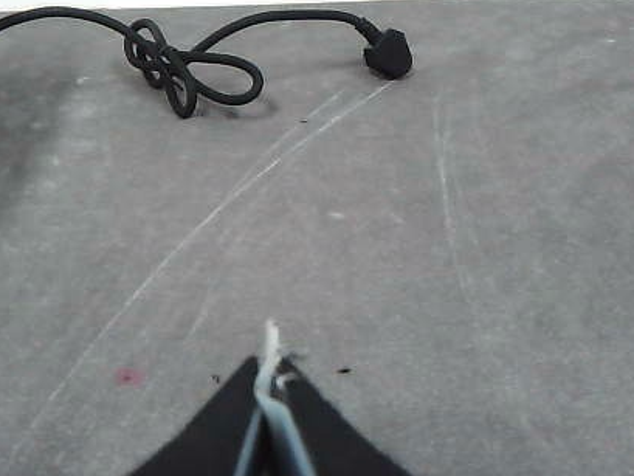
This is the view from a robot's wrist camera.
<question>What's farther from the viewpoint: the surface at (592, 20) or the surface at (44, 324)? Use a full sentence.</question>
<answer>Of the surface at (592, 20) and the surface at (44, 324), the one sitting further away is the surface at (592, 20).</answer>
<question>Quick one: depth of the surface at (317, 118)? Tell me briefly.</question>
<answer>The scene depth at the surface at (317, 118) is 49.2 centimeters.</answer>
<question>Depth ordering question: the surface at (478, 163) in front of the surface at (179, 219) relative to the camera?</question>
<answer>no</answer>
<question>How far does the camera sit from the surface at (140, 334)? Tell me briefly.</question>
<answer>The scene depth at the surface at (140, 334) is 30.3 centimeters.</answer>
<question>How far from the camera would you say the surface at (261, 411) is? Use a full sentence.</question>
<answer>From where the picture was taken, the surface at (261, 411) is about 10.7 centimeters away.</answer>
